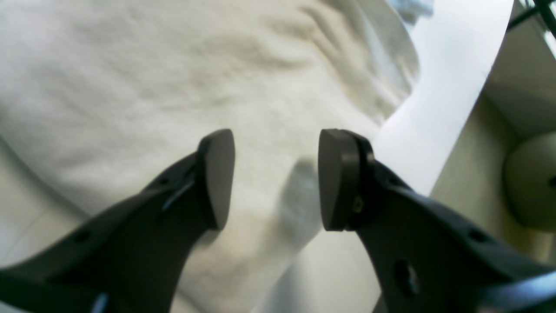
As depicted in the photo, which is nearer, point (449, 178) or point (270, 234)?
point (270, 234)

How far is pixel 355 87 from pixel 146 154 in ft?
0.491

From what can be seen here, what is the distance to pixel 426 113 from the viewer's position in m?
0.217

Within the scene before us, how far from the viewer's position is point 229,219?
129mm

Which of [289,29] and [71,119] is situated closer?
[71,119]

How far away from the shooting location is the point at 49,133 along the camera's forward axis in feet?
0.346

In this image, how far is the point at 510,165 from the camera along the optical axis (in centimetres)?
128.8

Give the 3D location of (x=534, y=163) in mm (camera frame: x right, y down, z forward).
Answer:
(1292, 24, 1187)

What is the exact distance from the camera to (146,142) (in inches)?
4.86

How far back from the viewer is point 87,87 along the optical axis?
0.380 feet

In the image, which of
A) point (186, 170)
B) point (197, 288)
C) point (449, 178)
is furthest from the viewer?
point (449, 178)

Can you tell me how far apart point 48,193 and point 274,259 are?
115mm

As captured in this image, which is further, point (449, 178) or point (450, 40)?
point (449, 178)

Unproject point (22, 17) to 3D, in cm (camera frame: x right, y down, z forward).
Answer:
(-12.8, -7.0, 11.3)

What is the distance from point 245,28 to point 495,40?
350 mm

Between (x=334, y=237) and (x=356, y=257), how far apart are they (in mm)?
22

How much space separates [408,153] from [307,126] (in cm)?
10.0

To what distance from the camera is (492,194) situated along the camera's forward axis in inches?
50.09

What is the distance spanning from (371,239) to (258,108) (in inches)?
3.94

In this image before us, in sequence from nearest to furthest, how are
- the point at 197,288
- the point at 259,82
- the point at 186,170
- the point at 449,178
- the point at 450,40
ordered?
the point at 186,170 < the point at 197,288 < the point at 259,82 < the point at 450,40 < the point at 449,178

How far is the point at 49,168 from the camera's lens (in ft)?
0.343

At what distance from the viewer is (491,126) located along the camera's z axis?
134.4cm

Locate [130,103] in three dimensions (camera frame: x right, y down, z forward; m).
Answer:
(-0.080, -0.029, 0.123)
